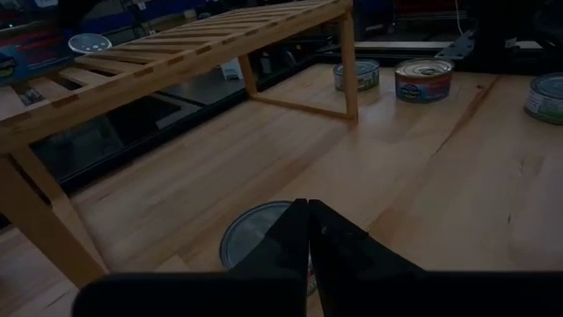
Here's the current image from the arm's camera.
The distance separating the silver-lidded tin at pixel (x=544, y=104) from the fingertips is 38cm.
